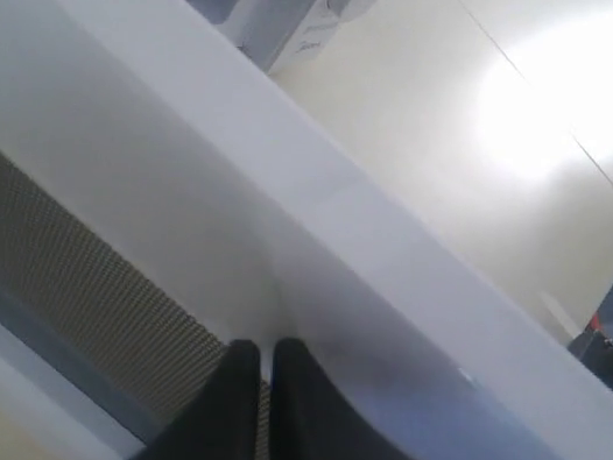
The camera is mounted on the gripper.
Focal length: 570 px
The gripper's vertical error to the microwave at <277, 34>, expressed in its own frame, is 7.4cm up.
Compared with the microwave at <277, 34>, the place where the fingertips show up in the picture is lower.
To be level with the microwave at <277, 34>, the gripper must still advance 35.6cm.
